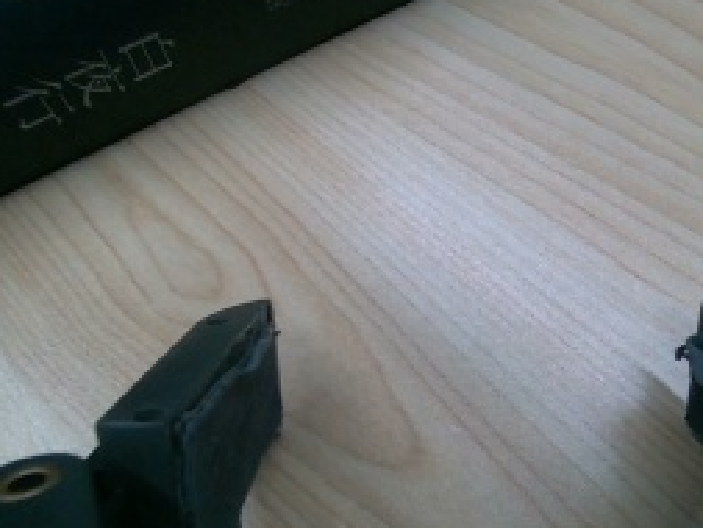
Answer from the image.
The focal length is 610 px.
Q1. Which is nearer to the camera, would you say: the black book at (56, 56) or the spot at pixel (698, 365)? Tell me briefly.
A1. Looks like the spot at pixel (698, 365).

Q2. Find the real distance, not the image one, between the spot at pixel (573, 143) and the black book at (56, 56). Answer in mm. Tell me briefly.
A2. Roughly 106mm in a straight line.

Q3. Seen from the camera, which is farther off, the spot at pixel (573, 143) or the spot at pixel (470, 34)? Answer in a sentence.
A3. My answer is the spot at pixel (470, 34).

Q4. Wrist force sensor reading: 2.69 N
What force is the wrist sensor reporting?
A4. 2.69 N

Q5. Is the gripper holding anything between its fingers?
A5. No, there is nothing between the gripper's fingers.

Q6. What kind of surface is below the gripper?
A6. Light wood-grain tabletop

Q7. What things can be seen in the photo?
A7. A dark, book-like object with pale Chinese characters and the gripper's two dark fingers are in view.

